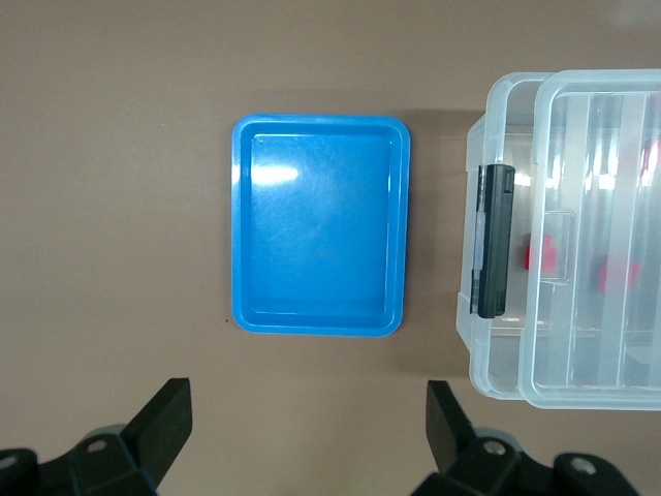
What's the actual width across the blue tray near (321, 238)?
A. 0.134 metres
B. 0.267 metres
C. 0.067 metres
B.
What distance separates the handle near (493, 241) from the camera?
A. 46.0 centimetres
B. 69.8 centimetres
A.
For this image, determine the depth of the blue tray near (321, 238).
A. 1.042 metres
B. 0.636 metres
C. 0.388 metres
B.
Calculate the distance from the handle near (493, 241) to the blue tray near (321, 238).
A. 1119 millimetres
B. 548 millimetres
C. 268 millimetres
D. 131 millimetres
C.
